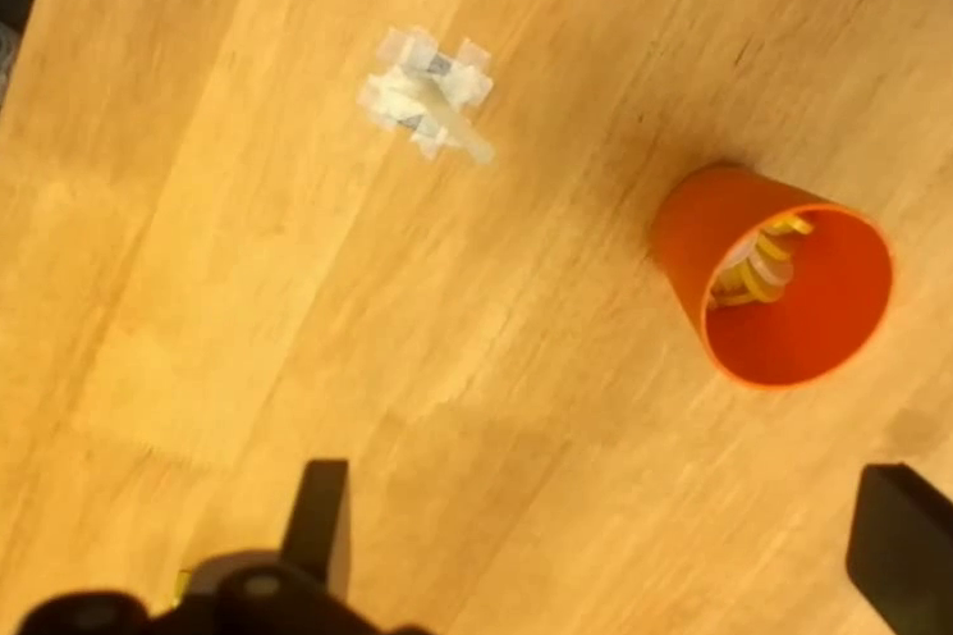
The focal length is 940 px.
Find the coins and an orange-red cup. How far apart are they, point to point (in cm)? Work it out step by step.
Coins: pixel (761, 272), depth ≈ 39.9 cm
Orange-red cup: pixel (839, 289), depth ≈ 38.2 cm
Gap in the image plane ≈ 2.7 cm
Depth gap = 39.9 - 38.2 = 1.7 cm
Straight-line distance = sqrt(gap in the image plane^2 + depth gap^2) = sqrt(2.7^2 + 1.7^2) = 3.2 cm
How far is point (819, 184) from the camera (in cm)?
42.5
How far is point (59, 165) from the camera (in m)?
0.377
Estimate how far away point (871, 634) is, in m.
0.584
